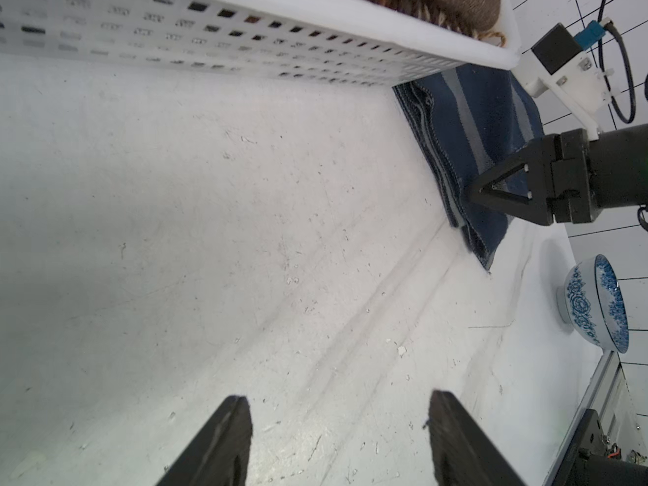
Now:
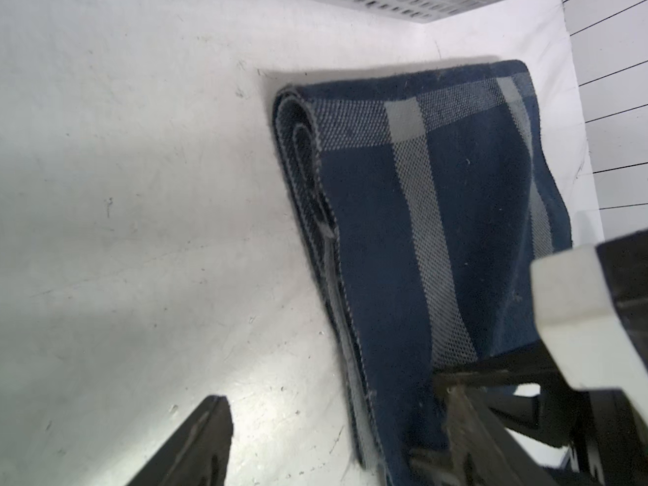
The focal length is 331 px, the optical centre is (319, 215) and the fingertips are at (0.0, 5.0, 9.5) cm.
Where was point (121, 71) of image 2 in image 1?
[134, 146]
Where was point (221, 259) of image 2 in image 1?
[211, 290]
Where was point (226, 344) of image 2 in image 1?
[215, 361]
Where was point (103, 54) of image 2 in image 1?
[121, 135]
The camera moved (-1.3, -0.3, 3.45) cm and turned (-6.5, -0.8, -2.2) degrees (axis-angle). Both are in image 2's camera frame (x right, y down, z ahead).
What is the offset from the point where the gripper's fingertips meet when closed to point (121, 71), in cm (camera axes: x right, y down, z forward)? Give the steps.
In image 1: (134, 146)
Lens distortion: small, but non-square pixels can throw off triangulation
Estimated depth: about 12.1 cm
Right of the camera: about -7.3 cm
Down from the camera: about -5.0 cm
Offset = (right, down, depth) - fingertips = (-7.3, -5.0, 12.1) - (0.0, 5.0, 9.5) = (-7.3, -10.0, 2.6) cm
If I closed now, would that point be between the fingertips? no
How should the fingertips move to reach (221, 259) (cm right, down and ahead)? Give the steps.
In image 1: (211, 290)
Lens distortion: small, but non-square pixels can throw off triangulation
Estimated depth: about 13.9 cm
Right of the camera = (x - centre x) * depth / focal length = (221 - 319) * 13.9 / 331 = -4.1 cm
Down from the camera = (y - centre y) * depth / focal length = (259 - 215) * 13.9 / 331 = 1.8 cm
Offset = (right, down, depth) - fingertips = (-4.1, 1.8, 13.9) - (0.0, 5.0, 9.5) = (-4.1, -3.2, 4.4) cm
If I closed now, would that point be between the fingertips? no
